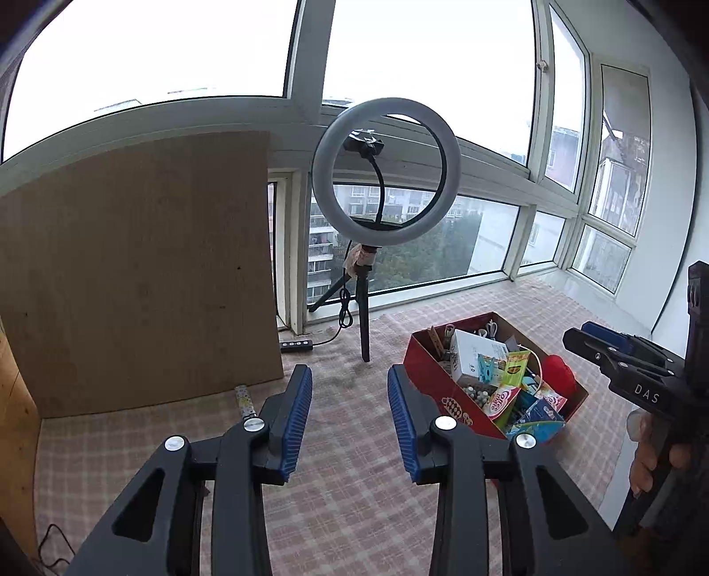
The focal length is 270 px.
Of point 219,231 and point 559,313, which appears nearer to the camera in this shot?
point 219,231

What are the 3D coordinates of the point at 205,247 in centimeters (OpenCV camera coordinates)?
(-20.3, -7.5, 33.9)

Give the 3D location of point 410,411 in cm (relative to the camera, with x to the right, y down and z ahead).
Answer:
(2.1, 3.8, 8.7)

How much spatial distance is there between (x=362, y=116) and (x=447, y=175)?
0.598 feet

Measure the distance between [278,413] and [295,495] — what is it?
0.29 meters

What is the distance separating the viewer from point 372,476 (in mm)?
321

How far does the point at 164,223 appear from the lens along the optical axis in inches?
11.71

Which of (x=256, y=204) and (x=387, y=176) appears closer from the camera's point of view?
(x=256, y=204)

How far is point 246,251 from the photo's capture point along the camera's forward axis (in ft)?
1.22

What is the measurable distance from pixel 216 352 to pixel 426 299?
0.58 meters

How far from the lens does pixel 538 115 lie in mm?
654

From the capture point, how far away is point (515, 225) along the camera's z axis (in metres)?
0.90

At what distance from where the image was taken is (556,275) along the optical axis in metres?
1.18

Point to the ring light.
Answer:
(386, 171)

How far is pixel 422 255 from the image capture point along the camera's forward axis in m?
0.75

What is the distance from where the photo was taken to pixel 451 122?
1.870 ft

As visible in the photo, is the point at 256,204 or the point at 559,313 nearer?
the point at 256,204

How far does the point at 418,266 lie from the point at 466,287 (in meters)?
0.22
